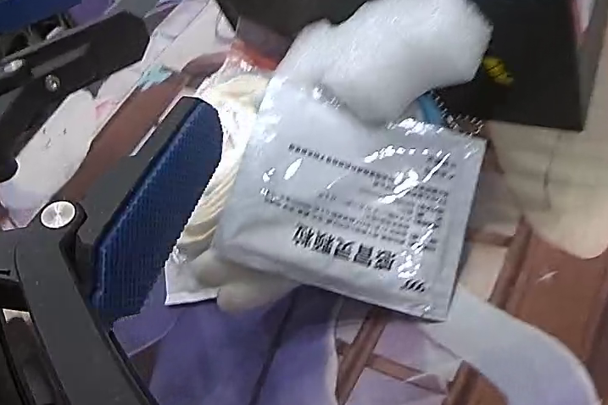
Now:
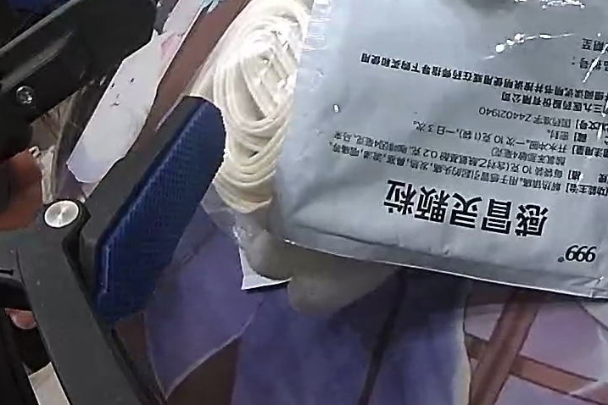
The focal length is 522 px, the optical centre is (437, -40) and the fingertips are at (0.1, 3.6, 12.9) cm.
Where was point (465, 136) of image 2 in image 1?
[348, 204]
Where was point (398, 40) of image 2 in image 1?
[313, 139]
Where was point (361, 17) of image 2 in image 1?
[291, 121]
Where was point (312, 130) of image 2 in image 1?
[251, 188]
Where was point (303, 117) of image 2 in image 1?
[246, 178]
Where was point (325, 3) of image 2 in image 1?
[268, 109]
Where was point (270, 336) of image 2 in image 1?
[187, 338]
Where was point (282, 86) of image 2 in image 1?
[230, 156]
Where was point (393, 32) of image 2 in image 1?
[311, 134]
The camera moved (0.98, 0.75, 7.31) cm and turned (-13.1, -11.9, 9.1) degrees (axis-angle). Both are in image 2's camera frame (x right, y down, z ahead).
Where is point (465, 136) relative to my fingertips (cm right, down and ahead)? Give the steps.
Same point in image 1: (348, 204)
Lens distortion: too large to triangulate
Depth ≈ 10.5 cm
Right of the camera ≈ 0.6 cm
Down from the camera ≈ 3.7 cm
From the fingertips = (right, down, depth) - fingertips = (0.6, 3.7, 10.5) - (0.1, 3.6, 12.9) = (0.5, 0.1, -2.4) cm
Between the fingers? yes
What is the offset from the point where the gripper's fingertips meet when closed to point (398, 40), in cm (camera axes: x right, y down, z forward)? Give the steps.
Same point in image 1: (313, 139)
Lens distortion: too large to triangulate
Depth ≈ 11.0 cm
Right of the camera = (x - centre x) × depth / focal length = (398 - 437) × 11.0 / 522 = -0.8 cm
Down from the camera = (y - centre y) × depth / focal length = (40 - (-40)) × 11.0 / 522 = 1.7 cm
From the fingertips = (right, down, depth) - fingertips = (-0.8, 1.7, 11.0) - (0.1, 3.6, 12.9) = (-0.9, -1.9, -1.9) cm
Between the fingers? no
